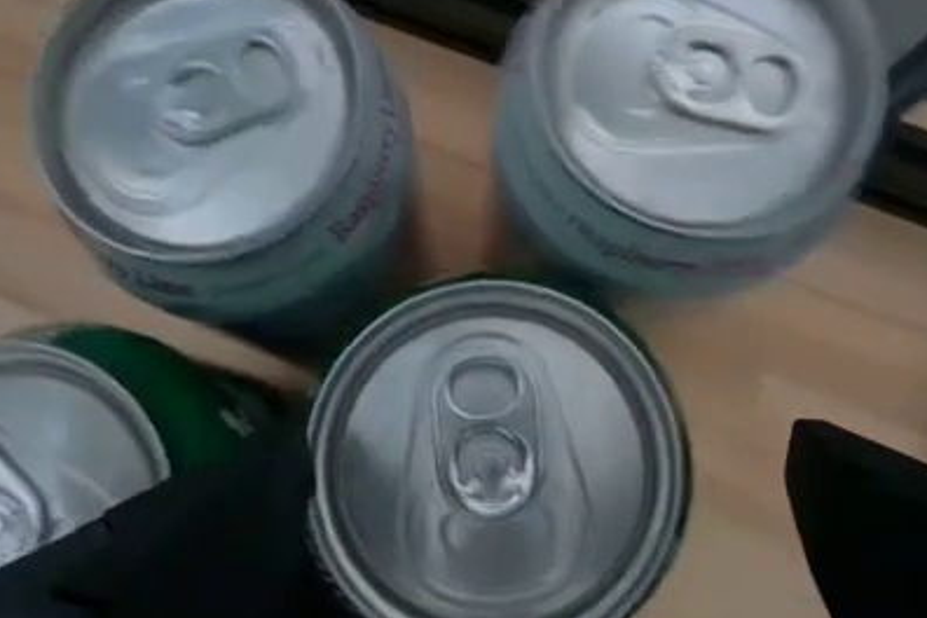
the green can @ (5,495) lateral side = left
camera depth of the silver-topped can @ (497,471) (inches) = 4
